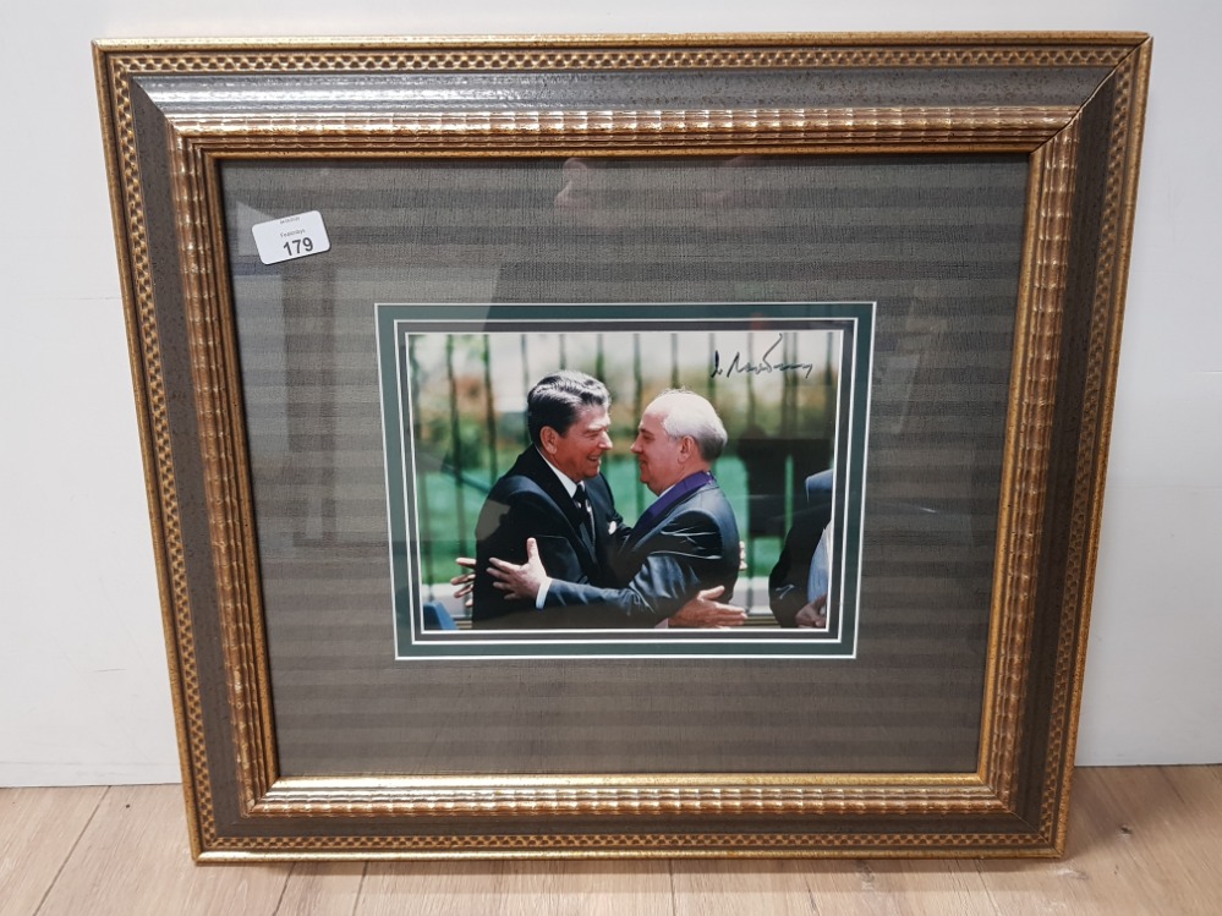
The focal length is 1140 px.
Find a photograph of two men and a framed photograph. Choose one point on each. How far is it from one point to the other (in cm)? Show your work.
Photograph of two men: pixel (625, 477), depth: about 66.1 cm
Framed photograph: pixel (623, 437), depth: about 65.6 cm
Gap in the image plane: about 2.3 cm
Depth gap = 66.1 - 65.6 = 0.5 cm
Straight-line distance = sqrt(gap in the image plane^2 + depth gap^2) = sqrt(2.3^2 + 0.5^2) = 2.4 cm
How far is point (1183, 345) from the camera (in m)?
0.705
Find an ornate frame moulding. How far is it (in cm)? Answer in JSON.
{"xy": [630, 129], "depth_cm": 60.8}
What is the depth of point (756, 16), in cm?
64.6
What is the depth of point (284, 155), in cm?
61.6
